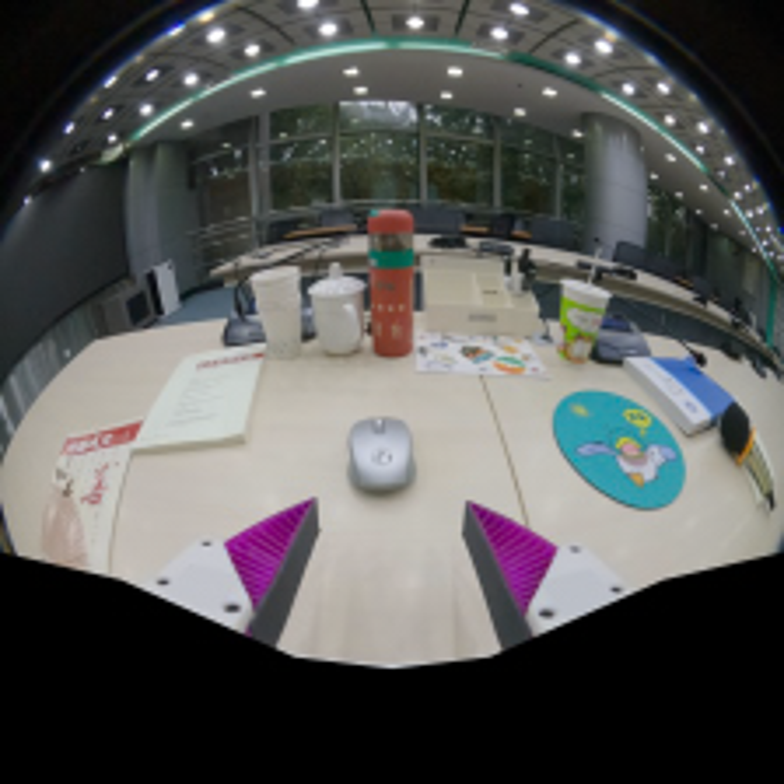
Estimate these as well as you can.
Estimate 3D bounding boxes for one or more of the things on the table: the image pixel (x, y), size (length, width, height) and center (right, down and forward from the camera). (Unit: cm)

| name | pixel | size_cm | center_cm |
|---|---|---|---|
| silver computer mouse | [379, 446] | [7.2, 5.6, 3.2] | [-1.1, 6.3, 28.3] |

